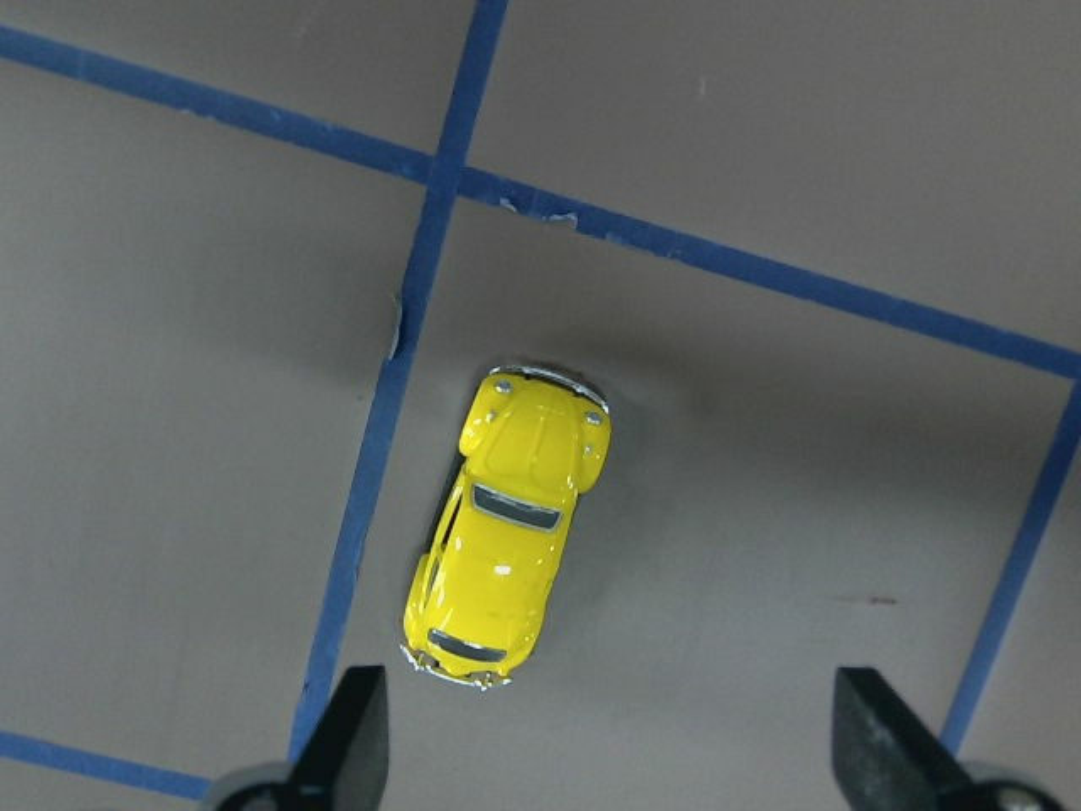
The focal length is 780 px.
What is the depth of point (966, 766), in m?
0.304
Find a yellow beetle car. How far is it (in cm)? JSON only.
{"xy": [534, 438], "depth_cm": 24.6}
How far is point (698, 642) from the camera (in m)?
0.292
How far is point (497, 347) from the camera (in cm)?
26.9
